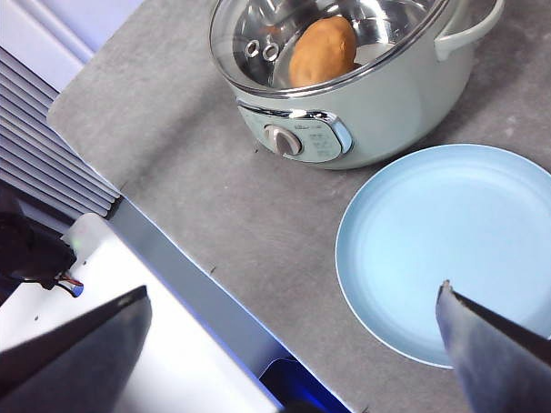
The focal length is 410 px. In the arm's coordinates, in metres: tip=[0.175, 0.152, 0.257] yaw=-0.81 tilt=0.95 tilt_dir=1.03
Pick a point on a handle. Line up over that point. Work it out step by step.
Handle: at (446, 43)
Going straight down, the gripper lands at: (397, 396)
Error right in the image ≈ 0.083 m
Error up in the image ≈ 0.239 m
Image right, in the arm's axes = (cos(yaw), sin(yaw)) = (cos(-0.81), sin(-0.81)) = (0.689, -0.724)
Image up, in the arm's axes = (-sin(yaw), cos(yaw)) = (0.724, 0.689)
Move = error right · image right + error up · image up = 0.083 · (0.689, -0.724) + 0.239 · (0.724, 0.689) = (0.230, 0.105) m
New position = tip + move = (0.175, 0.152) + (0.230, 0.105) = (0.405, 0.257) m
Distance to move = √(0.230² + 0.105²) = 0.253 m
Lined up before moving (within 0.02 m)? 0.253 ≥ 0.02, so no
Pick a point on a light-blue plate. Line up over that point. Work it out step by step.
Light-blue plate: at (473, 216)
Going straight down, the gripper lands at: (397, 396)
Error right in the image ≈ 0.086 m
Error up in the image ≈ 0.147 m
Image right, in the arm's axes = (cos(yaw), sin(yaw)) = (cos(-0.81), sin(-0.81)) = (0.689, -0.724)
Image up, in the arm's axes = (-sin(yaw), cos(yaw)) = (0.724, 0.689)
Move = error right · image right + error up · image up = 0.086 · (0.689, -0.724) + 0.147 · (0.724, 0.689) = (0.166, 0.039) m
New position = tip + move = (0.175, 0.152) + (0.166, 0.039) = (0.341, 0.191) m
Distance to move = √(0.166² + 0.039²) = 0.171 m
Lined up before moving (within 0.02 m)? 0.171 ≥ 0.02, so no
